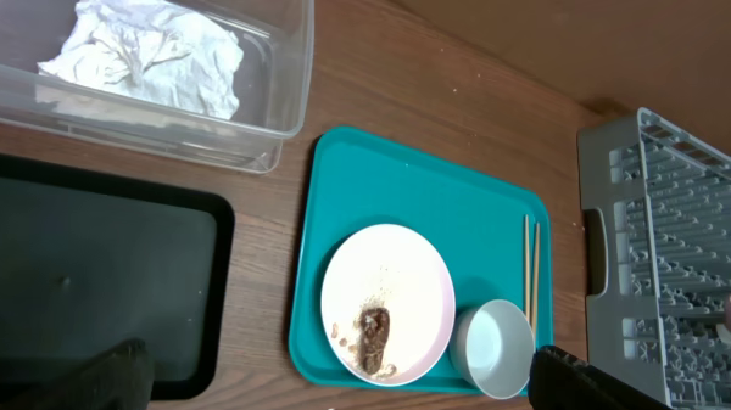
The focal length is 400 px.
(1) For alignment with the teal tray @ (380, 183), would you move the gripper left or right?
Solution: right
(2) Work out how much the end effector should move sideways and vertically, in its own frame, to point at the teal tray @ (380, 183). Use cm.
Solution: 4.9 to the right, then 11.2 down
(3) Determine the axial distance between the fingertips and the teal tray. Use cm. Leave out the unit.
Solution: 41.5
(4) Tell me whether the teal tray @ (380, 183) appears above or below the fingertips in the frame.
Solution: above
